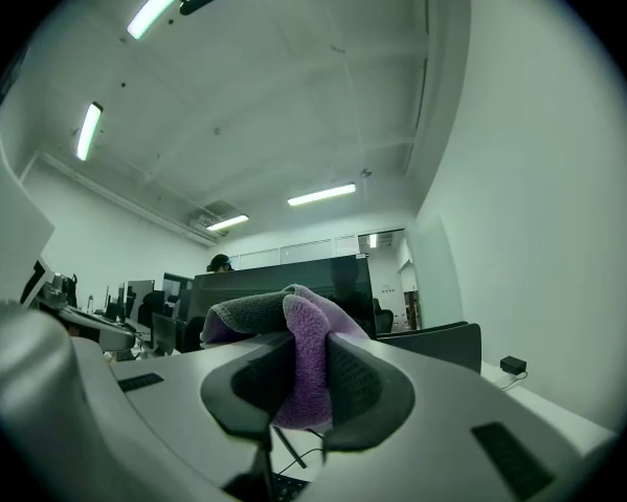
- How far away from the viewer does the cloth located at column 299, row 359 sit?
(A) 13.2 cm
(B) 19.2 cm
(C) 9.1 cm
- (C) 9.1 cm
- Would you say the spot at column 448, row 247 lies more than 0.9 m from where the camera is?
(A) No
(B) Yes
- (B) Yes
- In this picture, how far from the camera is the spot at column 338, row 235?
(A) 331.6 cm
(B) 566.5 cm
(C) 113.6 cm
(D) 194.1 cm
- (A) 331.6 cm
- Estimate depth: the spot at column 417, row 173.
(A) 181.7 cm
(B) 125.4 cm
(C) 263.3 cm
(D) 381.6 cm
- (C) 263.3 cm
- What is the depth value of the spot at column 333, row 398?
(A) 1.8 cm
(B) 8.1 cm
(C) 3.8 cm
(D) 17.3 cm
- (B) 8.1 cm
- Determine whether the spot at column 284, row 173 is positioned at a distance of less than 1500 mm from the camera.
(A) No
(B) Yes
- (A) No
